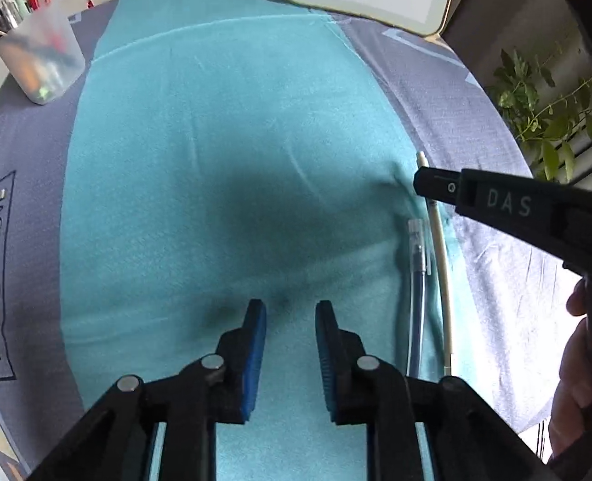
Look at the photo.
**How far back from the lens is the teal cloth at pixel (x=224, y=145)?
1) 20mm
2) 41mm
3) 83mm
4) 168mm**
4) 168mm

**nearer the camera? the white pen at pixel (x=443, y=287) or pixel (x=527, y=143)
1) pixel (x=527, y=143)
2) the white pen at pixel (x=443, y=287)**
2) the white pen at pixel (x=443, y=287)

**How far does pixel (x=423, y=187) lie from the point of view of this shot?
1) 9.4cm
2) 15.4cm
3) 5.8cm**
2) 15.4cm

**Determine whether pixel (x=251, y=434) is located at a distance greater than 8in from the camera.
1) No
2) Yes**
1) No

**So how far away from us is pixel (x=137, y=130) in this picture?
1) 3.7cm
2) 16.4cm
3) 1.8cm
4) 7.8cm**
2) 16.4cm

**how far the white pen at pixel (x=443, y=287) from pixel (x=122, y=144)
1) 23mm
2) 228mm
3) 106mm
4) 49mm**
2) 228mm

